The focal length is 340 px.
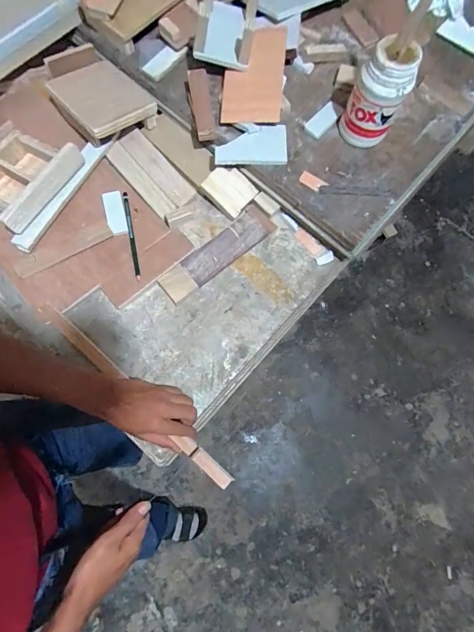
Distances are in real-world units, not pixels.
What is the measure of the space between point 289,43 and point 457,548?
1561mm

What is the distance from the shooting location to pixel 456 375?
133.5 centimetres

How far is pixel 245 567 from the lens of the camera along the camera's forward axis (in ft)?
3.727

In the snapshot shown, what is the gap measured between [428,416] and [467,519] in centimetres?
36.8

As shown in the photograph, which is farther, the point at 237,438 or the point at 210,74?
the point at 237,438

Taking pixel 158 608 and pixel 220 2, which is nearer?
pixel 220 2

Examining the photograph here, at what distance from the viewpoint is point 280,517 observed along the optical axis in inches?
46.66

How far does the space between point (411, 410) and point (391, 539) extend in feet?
1.486

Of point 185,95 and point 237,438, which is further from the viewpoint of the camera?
point 237,438

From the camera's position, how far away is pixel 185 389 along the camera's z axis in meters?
0.518

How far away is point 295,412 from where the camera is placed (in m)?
1.294

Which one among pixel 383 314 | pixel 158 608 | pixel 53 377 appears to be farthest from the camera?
pixel 383 314

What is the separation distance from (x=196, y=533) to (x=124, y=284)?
1.007 metres

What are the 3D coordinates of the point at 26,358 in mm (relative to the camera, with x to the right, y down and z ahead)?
(-235, 47, 373)

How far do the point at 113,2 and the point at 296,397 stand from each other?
1197mm

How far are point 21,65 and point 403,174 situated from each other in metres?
0.679

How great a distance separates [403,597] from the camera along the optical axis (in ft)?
3.713

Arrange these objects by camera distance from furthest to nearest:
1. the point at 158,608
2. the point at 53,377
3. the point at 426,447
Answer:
1. the point at 426,447
2. the point at 158,608
3. the point at 53,377

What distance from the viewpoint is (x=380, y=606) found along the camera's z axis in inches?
44.22

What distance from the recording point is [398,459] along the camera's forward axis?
1243 mm

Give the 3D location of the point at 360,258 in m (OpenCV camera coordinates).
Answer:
(0.501, -0.232, 1.406)

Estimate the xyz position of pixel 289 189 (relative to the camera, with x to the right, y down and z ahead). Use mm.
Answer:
(84, -203, 555)

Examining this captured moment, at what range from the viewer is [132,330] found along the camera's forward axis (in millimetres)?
538
